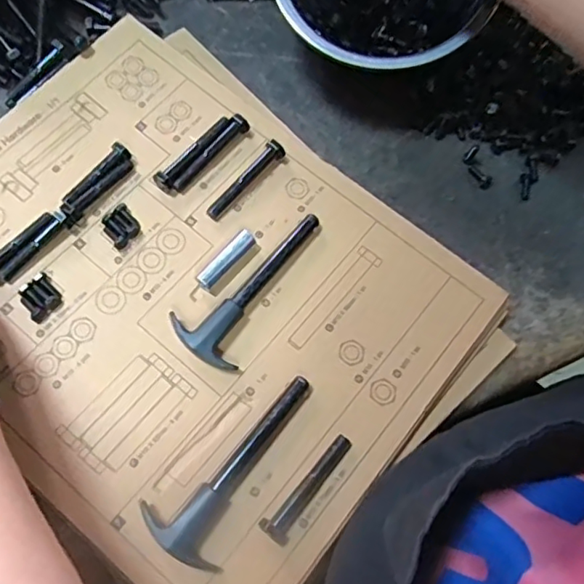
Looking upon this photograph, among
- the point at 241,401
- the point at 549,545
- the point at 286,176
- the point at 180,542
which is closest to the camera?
the point at 549,545

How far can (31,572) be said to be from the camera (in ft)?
0.774

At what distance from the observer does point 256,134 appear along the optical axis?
1.431ft

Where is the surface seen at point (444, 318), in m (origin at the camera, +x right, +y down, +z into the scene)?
(0.108, 0.019, 0.393)

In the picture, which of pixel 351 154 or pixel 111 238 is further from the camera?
pixel 351 154

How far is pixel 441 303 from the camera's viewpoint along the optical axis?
0.397 m

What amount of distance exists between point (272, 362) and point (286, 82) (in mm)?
250

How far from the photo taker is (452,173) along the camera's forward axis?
1.481 ft

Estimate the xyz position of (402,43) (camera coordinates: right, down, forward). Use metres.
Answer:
(0.088, -0.200, 0.444)

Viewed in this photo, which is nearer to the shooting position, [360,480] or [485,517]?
[485,517]

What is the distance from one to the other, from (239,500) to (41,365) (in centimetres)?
15.8

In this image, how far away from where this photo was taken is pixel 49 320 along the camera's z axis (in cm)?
37.7

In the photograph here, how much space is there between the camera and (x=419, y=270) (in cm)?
40.4

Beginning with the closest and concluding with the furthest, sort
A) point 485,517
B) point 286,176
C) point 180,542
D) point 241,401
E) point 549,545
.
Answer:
point 549,545 < point 485,517 < point 180,542 < point 241,401 < point 286,176

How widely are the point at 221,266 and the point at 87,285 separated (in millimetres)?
95

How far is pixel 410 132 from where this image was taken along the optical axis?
0.462 m

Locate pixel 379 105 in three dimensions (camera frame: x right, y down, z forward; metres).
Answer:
(0.074, -0.157, 0.466)

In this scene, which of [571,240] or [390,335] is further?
[571,240]

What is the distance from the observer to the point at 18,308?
378 millimetres

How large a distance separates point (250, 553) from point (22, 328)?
0.691 ft

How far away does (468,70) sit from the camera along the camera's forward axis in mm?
461

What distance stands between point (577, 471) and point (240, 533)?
199 mm

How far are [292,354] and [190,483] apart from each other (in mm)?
106
